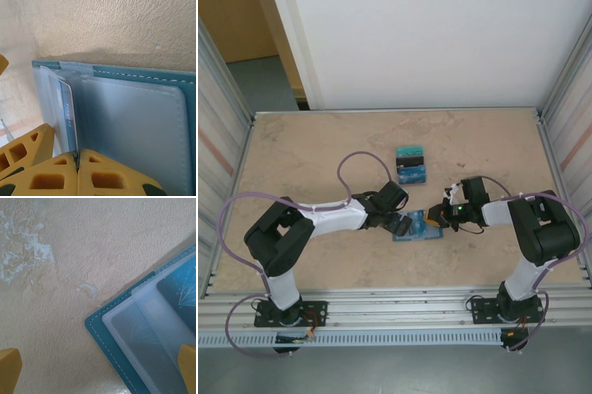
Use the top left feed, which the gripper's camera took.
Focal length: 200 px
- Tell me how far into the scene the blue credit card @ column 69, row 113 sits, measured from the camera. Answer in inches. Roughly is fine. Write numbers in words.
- Five inches.
